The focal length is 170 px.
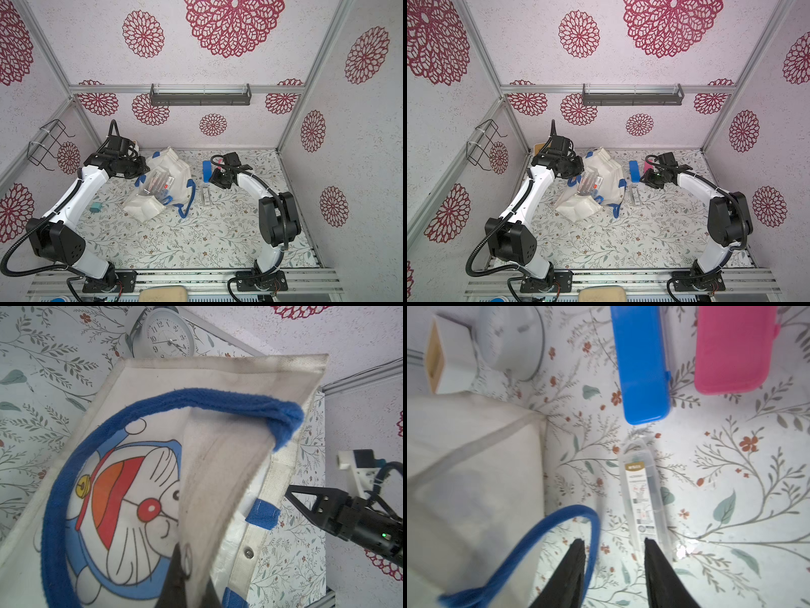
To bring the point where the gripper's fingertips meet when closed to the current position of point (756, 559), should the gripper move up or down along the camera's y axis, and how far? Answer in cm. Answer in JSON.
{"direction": "down", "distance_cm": 3.6}

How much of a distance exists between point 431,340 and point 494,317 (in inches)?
12.17

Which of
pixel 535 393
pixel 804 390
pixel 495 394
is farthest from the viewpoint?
pixel 495 394

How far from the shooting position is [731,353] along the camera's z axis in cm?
13.0

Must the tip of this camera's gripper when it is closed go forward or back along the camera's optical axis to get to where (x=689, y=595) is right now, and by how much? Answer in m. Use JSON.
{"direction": "back", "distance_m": 0.037}

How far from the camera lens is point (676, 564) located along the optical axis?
0.193 meters

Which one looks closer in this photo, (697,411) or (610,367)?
(697,411)

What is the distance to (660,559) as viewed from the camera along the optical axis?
0.077 metres

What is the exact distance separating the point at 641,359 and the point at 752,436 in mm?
123

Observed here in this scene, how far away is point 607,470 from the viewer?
23.4 centimetres

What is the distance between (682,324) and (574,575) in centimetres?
20.9

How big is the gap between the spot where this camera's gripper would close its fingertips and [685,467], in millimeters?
116

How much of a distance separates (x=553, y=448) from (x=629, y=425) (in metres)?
0.154

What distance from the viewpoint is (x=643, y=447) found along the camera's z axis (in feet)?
0.637

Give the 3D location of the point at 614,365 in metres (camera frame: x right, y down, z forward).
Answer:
(0.008, -0.107, 0.209)

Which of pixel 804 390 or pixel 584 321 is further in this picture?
pixel 584 321

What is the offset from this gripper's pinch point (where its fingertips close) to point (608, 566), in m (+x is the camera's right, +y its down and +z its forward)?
(-0.004, 0.104, 0.160)

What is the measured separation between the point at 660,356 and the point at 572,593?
0.184 metres

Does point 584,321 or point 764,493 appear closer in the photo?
point 764,493

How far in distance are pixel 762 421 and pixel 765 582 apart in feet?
0.434

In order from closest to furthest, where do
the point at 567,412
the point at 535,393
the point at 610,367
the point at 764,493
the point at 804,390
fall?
1. the point at 804,390
2. the point at 764,493
3. the point at 610,367
4. the point at 567,412
5. the point at 535,393

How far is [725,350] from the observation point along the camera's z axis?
13.2cm

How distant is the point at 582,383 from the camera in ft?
0.791

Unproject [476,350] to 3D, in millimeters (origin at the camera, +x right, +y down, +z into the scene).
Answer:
(-329, -246, 428)

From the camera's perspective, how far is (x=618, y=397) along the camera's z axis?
0.692ft

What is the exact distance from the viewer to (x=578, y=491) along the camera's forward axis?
0.274m

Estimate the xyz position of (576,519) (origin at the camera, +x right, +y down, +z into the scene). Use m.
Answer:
(-0.054, 0.097, 0.286)
